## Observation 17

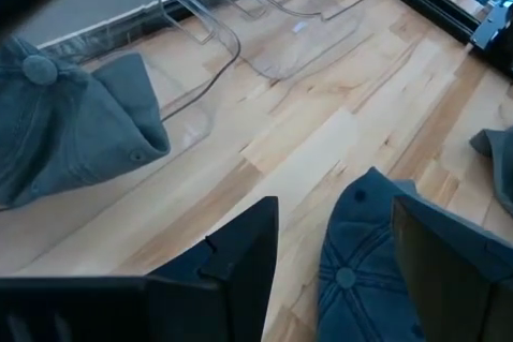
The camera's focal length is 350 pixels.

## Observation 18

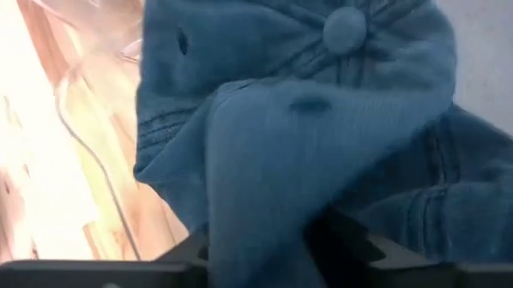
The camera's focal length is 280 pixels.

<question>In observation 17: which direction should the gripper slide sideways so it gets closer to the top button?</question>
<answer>left</answer>
